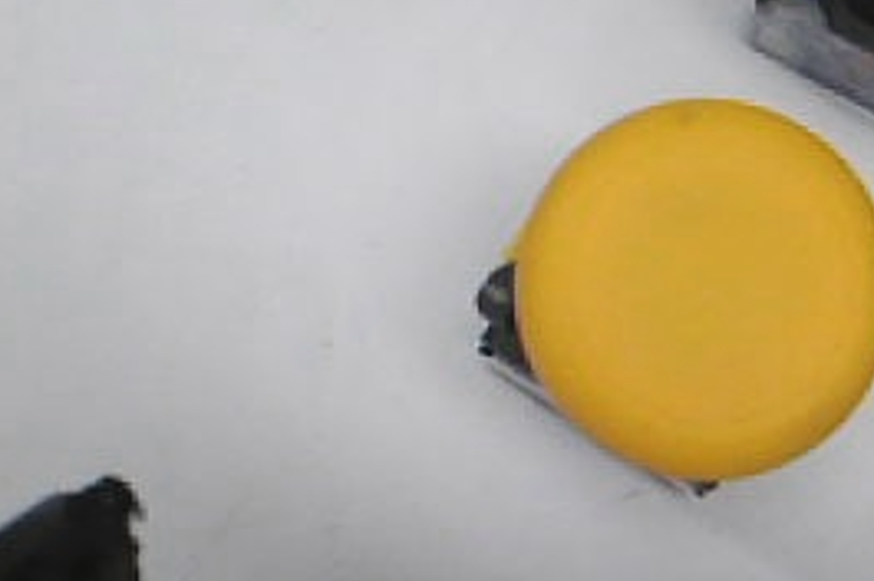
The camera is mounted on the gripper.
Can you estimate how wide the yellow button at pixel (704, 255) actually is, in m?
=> Approximately 0.037 m.
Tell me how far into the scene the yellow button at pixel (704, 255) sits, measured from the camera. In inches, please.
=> Approximately 6.3 in.
